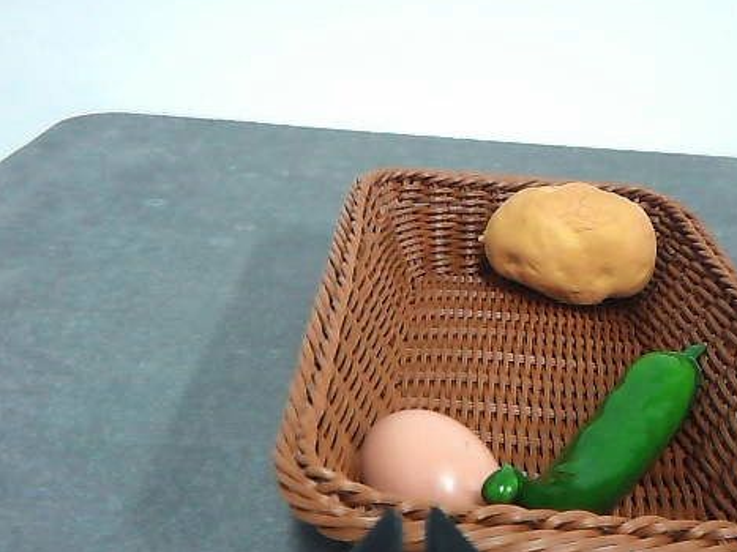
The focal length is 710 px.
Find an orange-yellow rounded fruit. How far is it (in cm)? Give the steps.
Position in the image: (573, 240)
Edges: (498, 208), (651, 276)
Size in the image = √((651 − 498)² + (276 − 208)²) = 167 px
Real size ≈ 9.0 cm
Distance from the camera = focal length × real size ÷ size in the image = 710 × 9.0 ÷ 167 = 38.3 cm
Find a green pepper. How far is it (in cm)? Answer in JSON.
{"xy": [617, 434], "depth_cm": 27.5}
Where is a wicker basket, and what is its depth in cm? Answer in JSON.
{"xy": [370, 325], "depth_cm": 32.4}
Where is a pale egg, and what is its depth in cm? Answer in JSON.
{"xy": [428, 459], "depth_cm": 24.0}
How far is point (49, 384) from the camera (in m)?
0.34
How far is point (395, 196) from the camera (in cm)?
42.1
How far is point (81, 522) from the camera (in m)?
0.27
